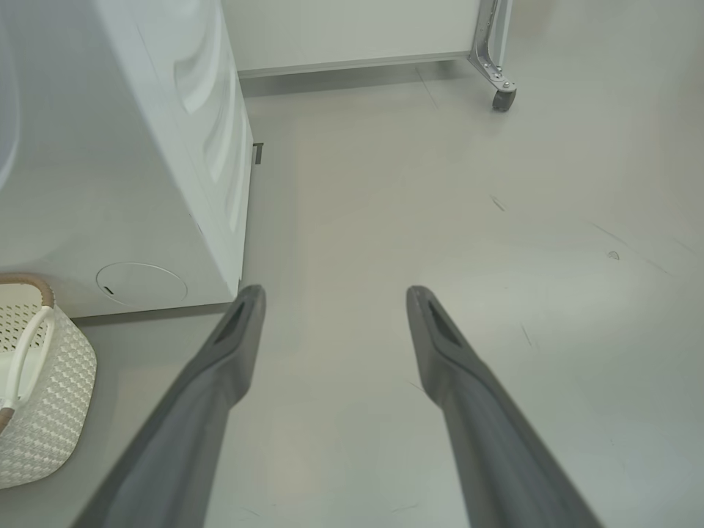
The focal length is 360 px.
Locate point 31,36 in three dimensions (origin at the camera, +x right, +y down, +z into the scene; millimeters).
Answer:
(-232, -166, 241)

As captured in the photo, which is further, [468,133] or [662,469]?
[468,133]

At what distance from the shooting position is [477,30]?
98.3 cm

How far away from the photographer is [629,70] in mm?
1104

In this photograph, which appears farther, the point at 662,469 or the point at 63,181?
the point at 662,469

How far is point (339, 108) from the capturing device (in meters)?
0.998

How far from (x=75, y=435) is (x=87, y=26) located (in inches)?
17.30

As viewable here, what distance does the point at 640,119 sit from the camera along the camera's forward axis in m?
0.916

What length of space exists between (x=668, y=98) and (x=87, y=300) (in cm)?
138.4

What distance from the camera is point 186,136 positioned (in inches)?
15.64

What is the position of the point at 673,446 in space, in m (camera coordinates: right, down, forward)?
(0.378, 0.214, 0.420)

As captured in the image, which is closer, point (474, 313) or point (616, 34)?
point (474, 313)

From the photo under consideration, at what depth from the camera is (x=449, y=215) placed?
2.289 feet

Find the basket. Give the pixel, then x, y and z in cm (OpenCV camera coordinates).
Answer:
(64,396), at (-33.8, 15.5, 37.7)

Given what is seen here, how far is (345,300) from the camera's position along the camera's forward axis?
56.7 cm

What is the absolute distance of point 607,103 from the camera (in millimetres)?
972

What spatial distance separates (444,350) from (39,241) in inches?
18.81

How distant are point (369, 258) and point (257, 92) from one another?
0.762 meters
